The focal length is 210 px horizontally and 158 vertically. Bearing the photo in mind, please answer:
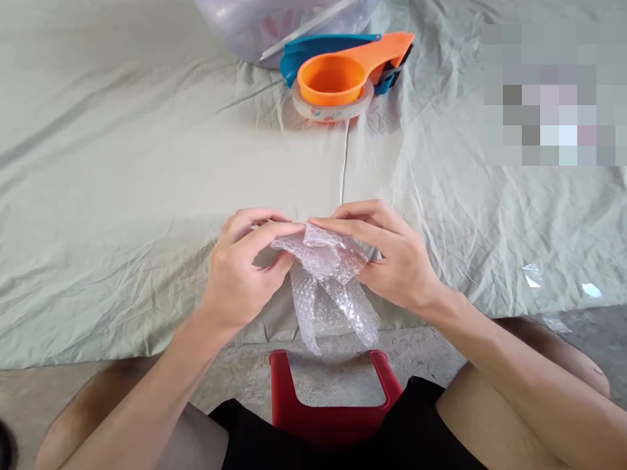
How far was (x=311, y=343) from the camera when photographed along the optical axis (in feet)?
0.600

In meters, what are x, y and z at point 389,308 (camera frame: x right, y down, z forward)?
(0.087, 0.113, 0.248)

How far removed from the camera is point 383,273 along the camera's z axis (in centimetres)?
17.9

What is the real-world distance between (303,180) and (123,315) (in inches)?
12.09

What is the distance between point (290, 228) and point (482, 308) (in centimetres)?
26.3

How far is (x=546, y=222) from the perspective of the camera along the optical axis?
0.954 ft

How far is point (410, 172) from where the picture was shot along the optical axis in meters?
0.285

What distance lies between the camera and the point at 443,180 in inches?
11.34

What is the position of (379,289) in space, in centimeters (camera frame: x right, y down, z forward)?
(5.8, 6.5, 19.1)

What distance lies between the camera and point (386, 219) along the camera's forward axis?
17.9 centimetres

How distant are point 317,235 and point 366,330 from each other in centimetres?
12.6

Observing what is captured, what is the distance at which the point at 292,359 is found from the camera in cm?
67.7

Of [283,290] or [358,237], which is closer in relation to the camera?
[358,237]

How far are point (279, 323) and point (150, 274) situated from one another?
17.4 cm

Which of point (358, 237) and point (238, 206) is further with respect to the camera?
point (238, 206)

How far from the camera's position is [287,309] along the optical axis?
9.34 inches

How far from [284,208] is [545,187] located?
1.127 feet

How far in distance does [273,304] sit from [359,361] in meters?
0.685

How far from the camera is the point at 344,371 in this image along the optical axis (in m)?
0.689

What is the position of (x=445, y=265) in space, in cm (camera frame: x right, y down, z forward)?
(15.9, 4.9, 26.8)
